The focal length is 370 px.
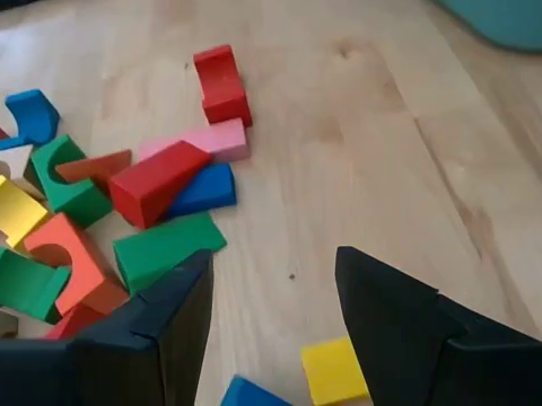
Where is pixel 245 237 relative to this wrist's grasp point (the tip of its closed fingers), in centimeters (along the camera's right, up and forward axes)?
(-1.7, -0.1, 11.0)

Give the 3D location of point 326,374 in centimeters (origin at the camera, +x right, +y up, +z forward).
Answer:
(2.4, -7.6, 16.3)

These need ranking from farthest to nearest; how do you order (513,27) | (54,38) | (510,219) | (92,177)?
1. (54,38)
2. (513,27)
3. (92,177)
4. (510,219)

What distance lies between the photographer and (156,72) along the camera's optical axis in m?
0.32

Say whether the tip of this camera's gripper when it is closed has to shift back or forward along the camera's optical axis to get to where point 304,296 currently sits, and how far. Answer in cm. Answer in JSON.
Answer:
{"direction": "forward", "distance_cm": 8.7}

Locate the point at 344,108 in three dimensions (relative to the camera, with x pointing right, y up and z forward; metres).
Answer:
(0.051, 0.066, 0.262)

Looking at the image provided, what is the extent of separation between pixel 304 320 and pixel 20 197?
0.681ft

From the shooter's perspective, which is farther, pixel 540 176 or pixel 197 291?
pixel 540 176

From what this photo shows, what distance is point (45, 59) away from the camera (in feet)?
1.16

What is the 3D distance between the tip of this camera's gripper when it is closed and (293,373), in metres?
0.09

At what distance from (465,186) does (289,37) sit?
0.615 ft

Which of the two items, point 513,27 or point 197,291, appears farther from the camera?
point 513,27

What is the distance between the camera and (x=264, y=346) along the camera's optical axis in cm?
18.6

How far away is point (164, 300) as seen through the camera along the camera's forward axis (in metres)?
0.07

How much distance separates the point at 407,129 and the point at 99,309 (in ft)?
0.72

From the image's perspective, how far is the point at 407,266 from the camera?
19.8 cm

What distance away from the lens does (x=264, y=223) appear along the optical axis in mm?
223

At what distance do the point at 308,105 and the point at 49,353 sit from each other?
255 millimetres

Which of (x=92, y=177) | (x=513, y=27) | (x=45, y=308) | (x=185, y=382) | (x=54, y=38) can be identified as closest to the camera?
(x=185, y=382)

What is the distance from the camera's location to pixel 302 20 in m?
0.32

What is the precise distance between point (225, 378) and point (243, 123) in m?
0.16

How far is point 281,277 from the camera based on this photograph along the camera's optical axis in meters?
0.20

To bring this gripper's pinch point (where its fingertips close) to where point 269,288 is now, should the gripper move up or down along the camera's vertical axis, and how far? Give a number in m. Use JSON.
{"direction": "down", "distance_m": 0.027}

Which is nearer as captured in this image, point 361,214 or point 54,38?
point 361,214

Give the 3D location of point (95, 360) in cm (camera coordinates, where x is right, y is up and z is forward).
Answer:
(-2.0, -1.8, 4.0)

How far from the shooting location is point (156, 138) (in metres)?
0.27

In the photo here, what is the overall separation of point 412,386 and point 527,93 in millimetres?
249
